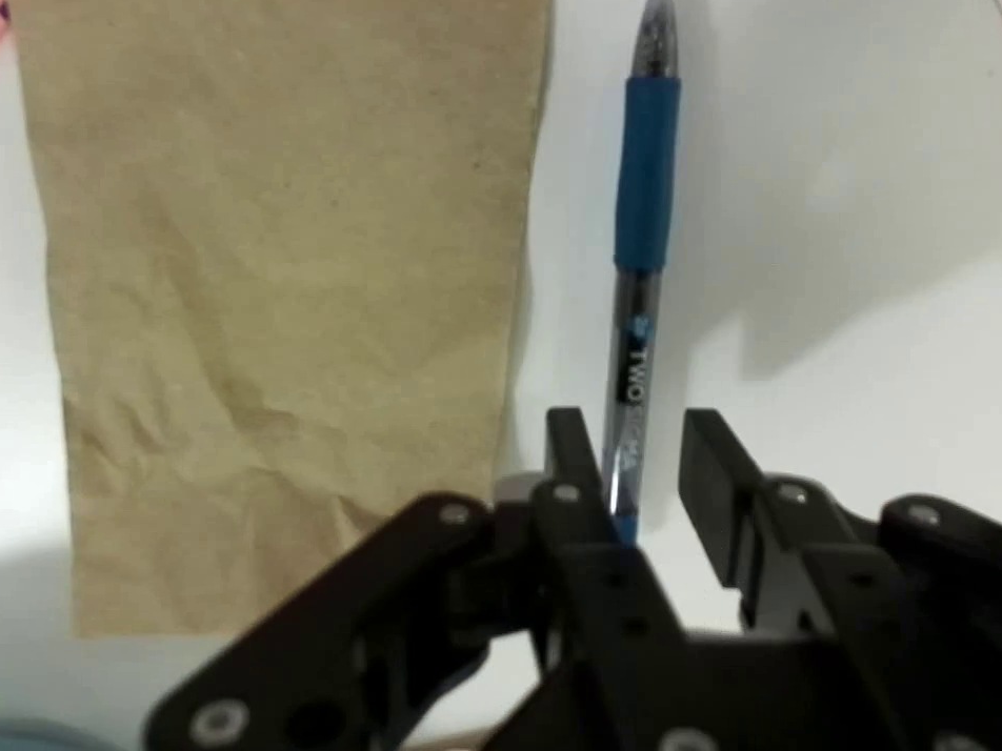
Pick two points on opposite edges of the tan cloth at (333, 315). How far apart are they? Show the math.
Physical span: about 10.5 cm
Endpoints: (52, 315), (516, 315)
Span in pixels = 516 - 52 = 464 px
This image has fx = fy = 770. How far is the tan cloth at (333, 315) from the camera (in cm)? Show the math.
Depth = focal length * physical span / span in pixels = 770 * 10.5 / 464 = 17.4 cm
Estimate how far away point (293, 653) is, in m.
0.09
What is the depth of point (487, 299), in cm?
17.9
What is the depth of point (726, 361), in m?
0.19
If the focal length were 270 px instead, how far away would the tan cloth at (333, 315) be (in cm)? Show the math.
Depth = focal length * physical span / span in pixels = 270 * 10.5 / 464 = 6.1 cm
